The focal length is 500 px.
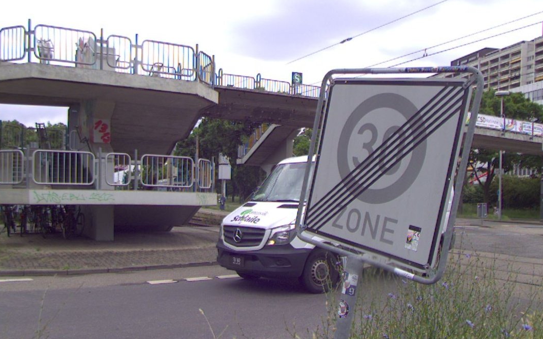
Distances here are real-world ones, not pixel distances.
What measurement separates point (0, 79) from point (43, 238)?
415cm

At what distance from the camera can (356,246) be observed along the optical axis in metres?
2.46

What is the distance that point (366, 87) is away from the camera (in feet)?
8.37

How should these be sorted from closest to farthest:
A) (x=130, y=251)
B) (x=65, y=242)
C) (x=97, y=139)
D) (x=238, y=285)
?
(x=238, y=285), (x=130, y=251), (x=65, y=242), (x=97, y=139)

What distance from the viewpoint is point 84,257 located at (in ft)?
34.3

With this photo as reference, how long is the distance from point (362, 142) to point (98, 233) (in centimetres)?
1293

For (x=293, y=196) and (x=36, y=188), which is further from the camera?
(x=36, y=188)

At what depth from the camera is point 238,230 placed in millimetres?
8607

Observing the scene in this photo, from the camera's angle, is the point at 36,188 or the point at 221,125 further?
the point at 221,125

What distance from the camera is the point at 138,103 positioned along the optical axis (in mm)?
15125

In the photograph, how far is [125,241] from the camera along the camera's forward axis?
13.2 meters

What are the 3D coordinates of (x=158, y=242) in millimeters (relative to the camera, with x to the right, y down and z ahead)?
(-3104, 1911, 13541)

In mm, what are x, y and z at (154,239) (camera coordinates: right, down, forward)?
(-3331, 1915, 14124)

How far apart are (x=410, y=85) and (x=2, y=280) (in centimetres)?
777

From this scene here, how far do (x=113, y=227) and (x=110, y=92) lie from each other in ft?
17.7

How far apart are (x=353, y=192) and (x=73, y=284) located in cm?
671

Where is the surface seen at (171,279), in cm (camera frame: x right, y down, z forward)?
(-175, 185, 867)

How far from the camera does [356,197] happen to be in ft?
8.25

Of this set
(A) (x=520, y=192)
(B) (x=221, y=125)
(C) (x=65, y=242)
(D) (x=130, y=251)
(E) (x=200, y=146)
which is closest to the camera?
(D) (x=130, y=251)

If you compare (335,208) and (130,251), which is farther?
(130,251)

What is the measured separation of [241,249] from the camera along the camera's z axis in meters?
8.55

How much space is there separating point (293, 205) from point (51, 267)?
8120 millimetres

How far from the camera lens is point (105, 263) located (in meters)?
9.99
